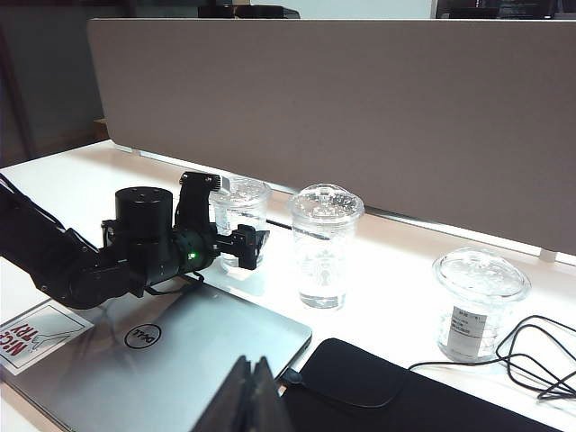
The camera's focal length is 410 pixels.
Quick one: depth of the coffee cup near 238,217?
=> It's 55.9 cm away.
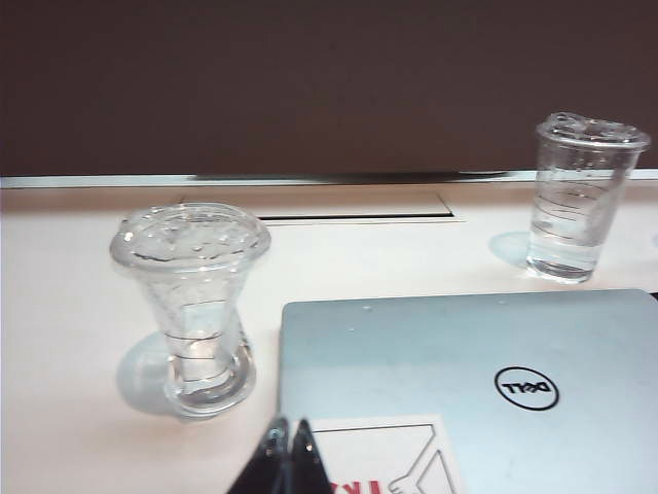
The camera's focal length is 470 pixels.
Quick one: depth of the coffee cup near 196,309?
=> It's 26.7 cm away.
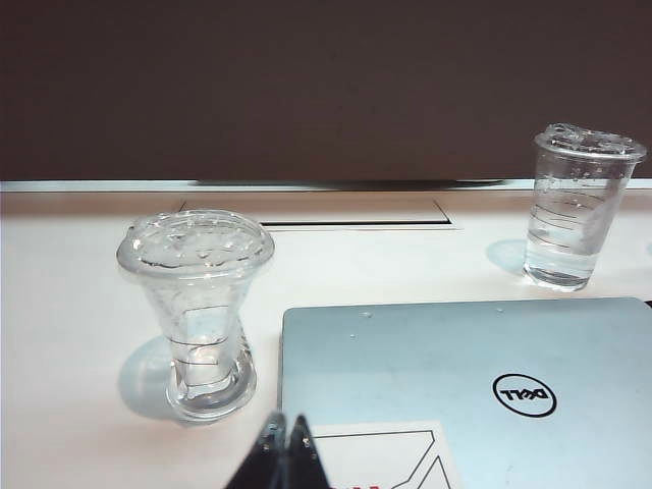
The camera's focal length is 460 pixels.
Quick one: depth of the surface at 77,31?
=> It's 62.1 cm away.
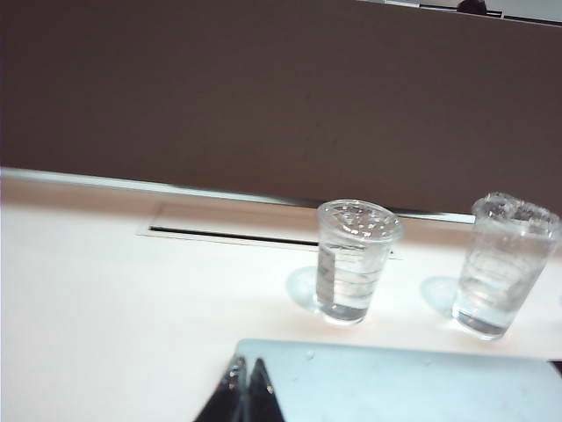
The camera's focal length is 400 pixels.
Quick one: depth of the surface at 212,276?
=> It's 52.2 cm away.
